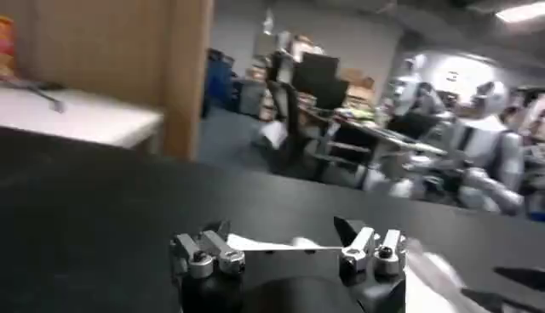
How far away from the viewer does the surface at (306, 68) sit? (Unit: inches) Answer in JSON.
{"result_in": 95}
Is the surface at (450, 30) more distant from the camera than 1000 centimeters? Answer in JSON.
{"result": false}
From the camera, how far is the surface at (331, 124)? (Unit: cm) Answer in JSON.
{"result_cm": 231}
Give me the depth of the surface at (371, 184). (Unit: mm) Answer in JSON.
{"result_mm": 2848}
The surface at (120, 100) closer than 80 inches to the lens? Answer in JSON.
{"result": true}
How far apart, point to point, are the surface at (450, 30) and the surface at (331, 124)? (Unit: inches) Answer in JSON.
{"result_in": 240}
